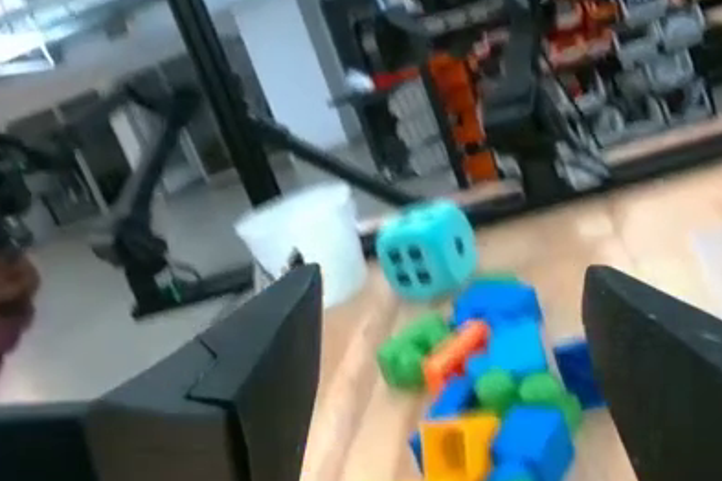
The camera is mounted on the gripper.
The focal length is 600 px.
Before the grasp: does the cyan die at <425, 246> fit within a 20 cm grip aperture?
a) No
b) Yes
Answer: b)
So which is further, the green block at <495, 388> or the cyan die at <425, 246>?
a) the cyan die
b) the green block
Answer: a)
